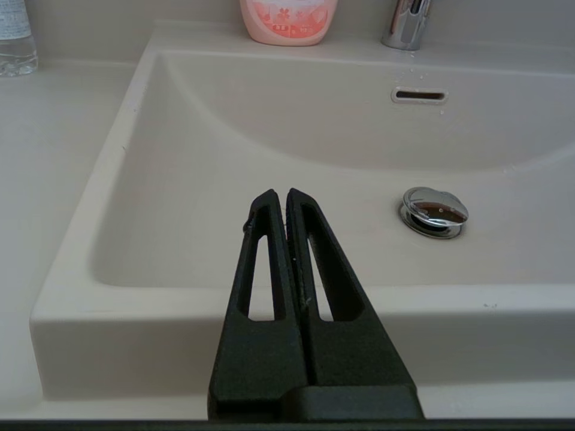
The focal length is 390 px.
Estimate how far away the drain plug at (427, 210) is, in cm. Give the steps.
Actual size ≈ 6.2 cm
Opposite edges: (402, 203), (465, 222)
Apparent size = √((465 − 402)² + (222 − 203)²) = 66 px
Depth = focal length × actual size ÷ apparent size = 390 × 6.2 ÷ 66 = 36.6 cm
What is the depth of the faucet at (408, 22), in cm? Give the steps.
Actual size ≈ 3.9 cm
Opposite edges: (392, 18), (424, 27)
Apparent size = √((424 − 392)² + (27 − 18)²) = 33 px
Depth = focal length × actual size ÷ apparent size = 390 × 3.9 ÷ 33 = 46.1 cm
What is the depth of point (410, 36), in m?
0.452
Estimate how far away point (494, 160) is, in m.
0.460
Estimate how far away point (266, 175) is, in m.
0.416
